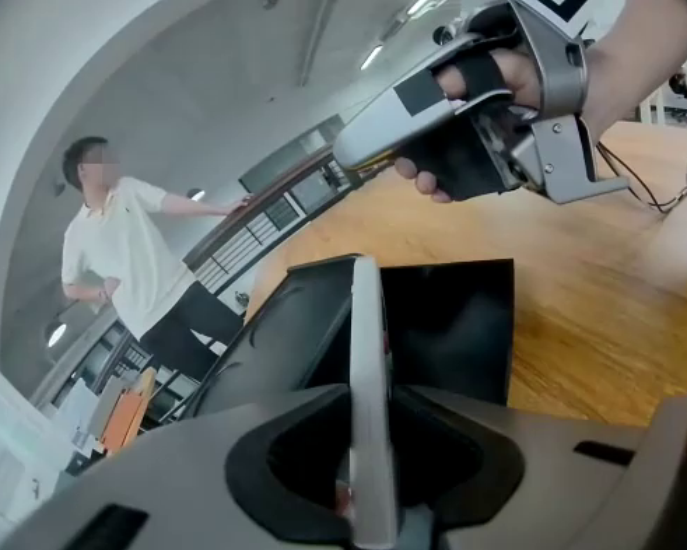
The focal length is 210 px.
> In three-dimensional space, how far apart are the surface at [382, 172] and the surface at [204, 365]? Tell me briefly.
My estimate is 1263 millimetres.
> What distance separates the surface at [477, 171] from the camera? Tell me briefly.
That's 119 millimetres.
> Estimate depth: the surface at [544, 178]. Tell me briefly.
85 millimetres or so.
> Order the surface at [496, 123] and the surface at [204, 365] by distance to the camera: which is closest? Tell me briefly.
The surface at [496, 123] is closer.
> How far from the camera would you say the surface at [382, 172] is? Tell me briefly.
Maybe 908 millimetres.
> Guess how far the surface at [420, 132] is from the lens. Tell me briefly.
95 millimetres or so.
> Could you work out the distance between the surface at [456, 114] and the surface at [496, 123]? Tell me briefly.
Straight line: 37 millimetres.
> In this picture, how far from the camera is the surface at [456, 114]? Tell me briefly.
Depth: 83 millimetres.
